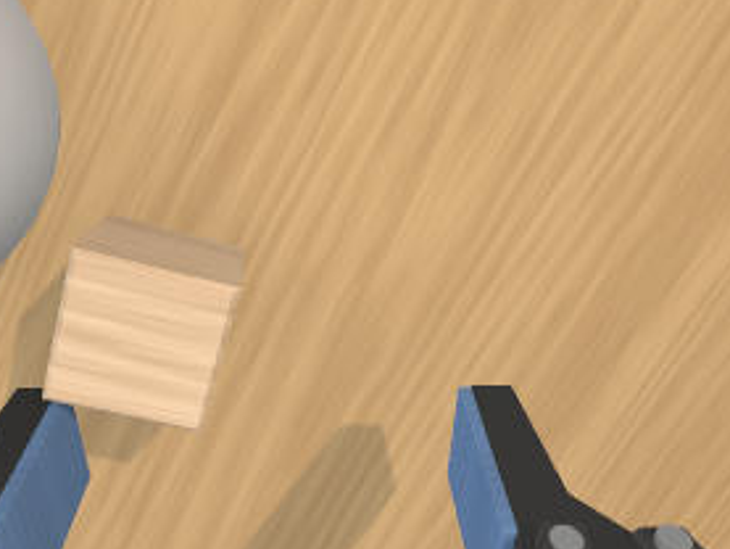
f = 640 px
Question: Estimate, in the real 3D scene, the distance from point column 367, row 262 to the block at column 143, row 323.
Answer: It comes to 2.1 inches.

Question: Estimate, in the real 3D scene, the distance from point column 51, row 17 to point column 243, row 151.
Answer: It comes to 1.8 inches.

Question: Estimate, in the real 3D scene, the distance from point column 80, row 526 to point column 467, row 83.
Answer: It comes to 5.4 inches.

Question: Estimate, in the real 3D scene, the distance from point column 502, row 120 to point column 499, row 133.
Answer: It comes to 0.1 inches.

